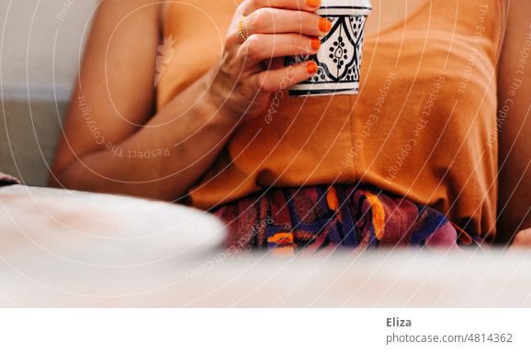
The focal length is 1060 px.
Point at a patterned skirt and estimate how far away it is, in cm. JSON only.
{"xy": [334, 221], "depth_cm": 101.9}
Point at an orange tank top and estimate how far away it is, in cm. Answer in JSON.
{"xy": [393, 102], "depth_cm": 103.8}
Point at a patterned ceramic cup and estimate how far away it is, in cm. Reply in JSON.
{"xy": [342, 32], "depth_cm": 94.4}
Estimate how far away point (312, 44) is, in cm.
94.5
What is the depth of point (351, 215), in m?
1.021
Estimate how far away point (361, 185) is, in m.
1.027
